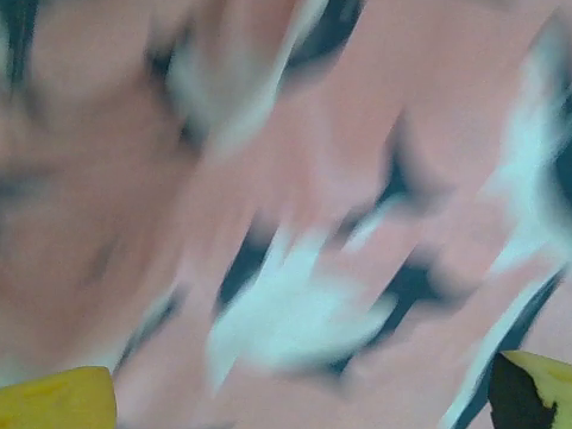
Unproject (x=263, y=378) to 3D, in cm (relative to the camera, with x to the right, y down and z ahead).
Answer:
(-1.1, 7.9, 22.7)

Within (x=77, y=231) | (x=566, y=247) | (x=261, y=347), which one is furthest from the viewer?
(x=566, y=247)

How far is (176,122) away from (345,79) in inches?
3.16

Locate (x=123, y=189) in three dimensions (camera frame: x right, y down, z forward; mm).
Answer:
(-68, -11, 197)

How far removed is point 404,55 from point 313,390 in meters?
0.172

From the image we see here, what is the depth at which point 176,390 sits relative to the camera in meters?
0.216

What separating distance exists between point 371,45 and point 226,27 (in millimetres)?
69

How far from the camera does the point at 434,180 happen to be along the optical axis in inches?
9.36

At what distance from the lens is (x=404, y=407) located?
0.826ft

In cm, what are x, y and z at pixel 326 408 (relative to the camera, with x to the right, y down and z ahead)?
(2.1, 9.8, 23.9)

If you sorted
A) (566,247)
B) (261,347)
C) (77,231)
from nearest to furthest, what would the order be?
(77,231)
(261,347)
(566,247)

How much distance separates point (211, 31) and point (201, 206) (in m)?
0.075

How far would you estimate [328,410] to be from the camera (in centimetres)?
23.9

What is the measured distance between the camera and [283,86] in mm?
210

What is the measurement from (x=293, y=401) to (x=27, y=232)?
144mm

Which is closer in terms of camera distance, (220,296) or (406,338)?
(220,296)

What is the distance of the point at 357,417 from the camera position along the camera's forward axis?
9.63 inches

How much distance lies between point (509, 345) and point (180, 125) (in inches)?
8.52

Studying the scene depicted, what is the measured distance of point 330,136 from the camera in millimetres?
219

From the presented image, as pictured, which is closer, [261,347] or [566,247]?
[261,347]

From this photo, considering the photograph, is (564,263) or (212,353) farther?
(564,263)

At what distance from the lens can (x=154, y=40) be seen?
0.629ft

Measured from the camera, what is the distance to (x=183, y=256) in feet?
0.683
